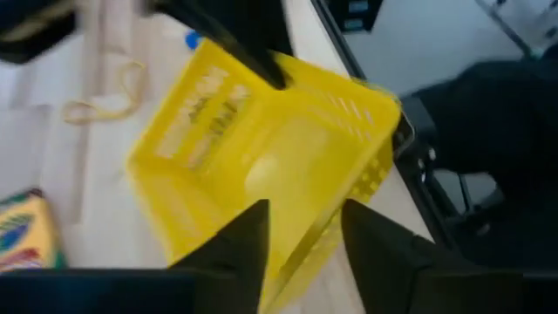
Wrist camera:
Prompt: For the gripper to reach the yellow-and-green crayon box @ (30, 244), is the correct image-space direction down or up?
A: down
B: up
Response: A: down

Prompt: To end up at the yellow basket @ (245, 142), should the yellow-and-green crayon box @ (30, 244) be nudged left or right?
A: left
B: right
Response: B: right

Prompt: On screen, must the yellow basket @ (245, 142) move down or up to reach the yellow-and-green crayon box @ (30, 244)?
A: down
B: up
Response: A: down

